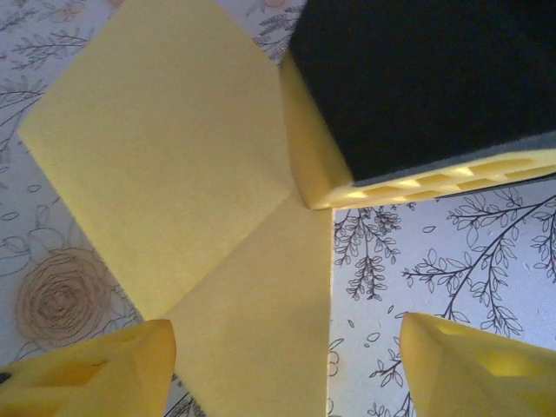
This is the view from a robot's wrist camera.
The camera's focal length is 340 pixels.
Weighing the spot at pixel (292,314) against the spot at pixel (366,258) for camera distance, the nearer is the spot at pixel (292,314).
The spot at pixel (201,265) sits 116 millimetres from the camera.
Seen from the camera, the spot at pixel (265,121) lies at a depth of 112 millimetres.
Seen from the camera, the spot at pixel (523,260) lies at a depth of 137 millimetres.
Of the spot at pixel (191,75) and the spot at pixel (70,248), the one sitting further away is the spot at pixel (70,248).
